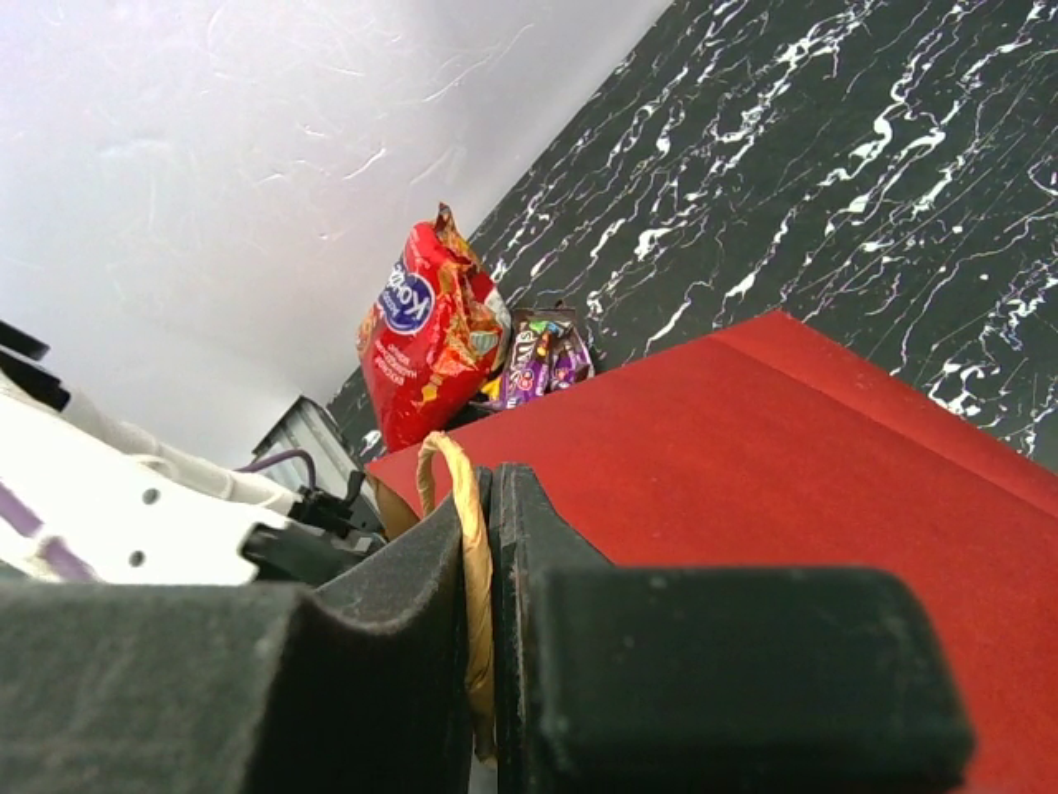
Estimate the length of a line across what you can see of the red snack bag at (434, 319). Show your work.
Real span: about 16.3 cm
Opposite edges: (362, 364), (494, 284)
Span in the image = sqrt((494 - 362)^2 + (364 - 284)^2) = 154 px
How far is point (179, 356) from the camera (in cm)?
71.9
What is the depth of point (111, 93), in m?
0.583
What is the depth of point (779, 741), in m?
0.036
